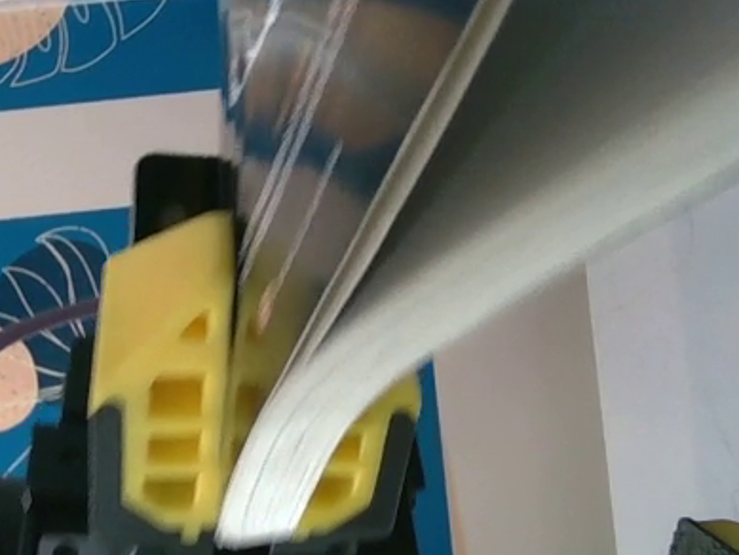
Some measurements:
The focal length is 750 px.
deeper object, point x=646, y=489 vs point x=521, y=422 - point x=521, y=422
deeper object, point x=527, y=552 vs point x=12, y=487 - point x=527, y=552
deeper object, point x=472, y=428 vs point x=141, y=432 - point x=472, y=428
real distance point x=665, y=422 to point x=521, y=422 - 19.7cm
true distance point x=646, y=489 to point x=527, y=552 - 17.8cm
